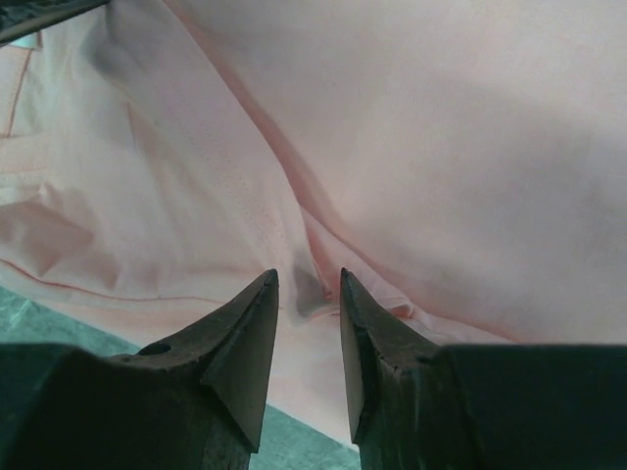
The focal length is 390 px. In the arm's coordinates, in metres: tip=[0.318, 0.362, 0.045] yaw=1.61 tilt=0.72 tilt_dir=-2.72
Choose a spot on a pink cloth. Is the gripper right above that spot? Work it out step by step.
Pink cloth: at (425, 146)
Spot straight below the gripper: (323, 266)
Gap right in the picture ~ 0.039 m
Gap up in the picture ~ 0.051 m
Picture right, in the arm's axes = (cos(yaw), sin(yaw)) = (cos(1.61), sin(1.61)) = (-0.039, 0.999)
Picture up, in the arm's axes = (-sin(yaw), cos(yaw)) = (-0.999, -0.039)
Move = gap right * picture right + gap up * picture up = 0.039 * (-0.039, 0.999) + 0.051 * (-0.999, -0.039) = (-0.052, 0.037) m
New position = tip + move = (0.318, 0.362) + (-0.052, 0.037) = (0.266, 0.399) m
Length of the move = sqrt((-0.052)**2 + 0.037**2) = 0.064 m
Lined up (within 0.02 m)? 0.064 >= 0.02, so no
